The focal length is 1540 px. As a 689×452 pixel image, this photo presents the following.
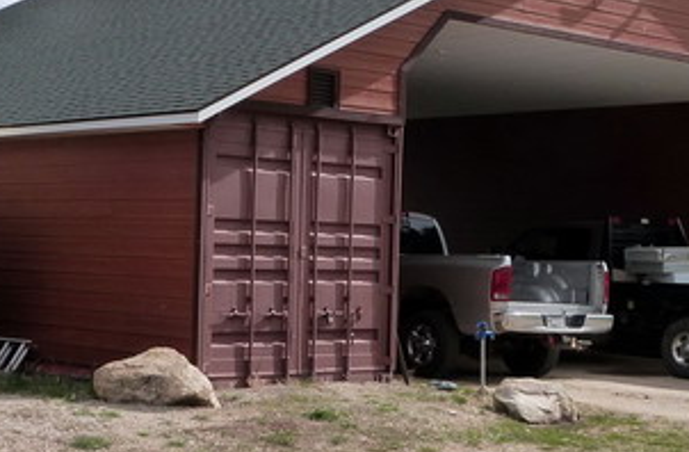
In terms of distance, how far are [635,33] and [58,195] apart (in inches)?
273

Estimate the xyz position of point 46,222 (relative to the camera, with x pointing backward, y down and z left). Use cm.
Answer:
(-1604, -3, 312)

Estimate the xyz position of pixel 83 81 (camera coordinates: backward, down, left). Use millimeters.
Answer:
(-16887, -1602, 2895)

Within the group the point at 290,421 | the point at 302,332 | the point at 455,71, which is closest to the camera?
the point at 290,421

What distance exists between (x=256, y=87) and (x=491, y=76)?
25.4 feet

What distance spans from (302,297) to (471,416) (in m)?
2.37

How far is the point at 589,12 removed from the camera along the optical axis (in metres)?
17.2

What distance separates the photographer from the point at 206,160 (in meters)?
14.1

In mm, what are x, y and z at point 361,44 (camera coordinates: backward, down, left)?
(-15113, -1790, -169)

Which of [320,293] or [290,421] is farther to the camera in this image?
[320,293]

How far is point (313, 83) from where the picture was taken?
585 inches

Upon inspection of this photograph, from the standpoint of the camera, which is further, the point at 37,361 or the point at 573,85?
the point at 573,85

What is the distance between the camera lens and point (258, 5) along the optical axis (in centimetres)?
1735

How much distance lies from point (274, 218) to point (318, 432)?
310cm

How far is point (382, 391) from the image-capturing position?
586 inches

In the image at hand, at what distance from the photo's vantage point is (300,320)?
1500cm

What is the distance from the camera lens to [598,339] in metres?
17.3

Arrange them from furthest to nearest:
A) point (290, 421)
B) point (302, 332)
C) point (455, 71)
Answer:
point (455, 71) > point (302, 332) > point (290, 421)

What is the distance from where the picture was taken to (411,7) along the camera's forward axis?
15.1 metres

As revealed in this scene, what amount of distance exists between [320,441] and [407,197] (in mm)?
16752

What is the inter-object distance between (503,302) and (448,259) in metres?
0.94

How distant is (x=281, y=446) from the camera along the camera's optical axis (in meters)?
11.6
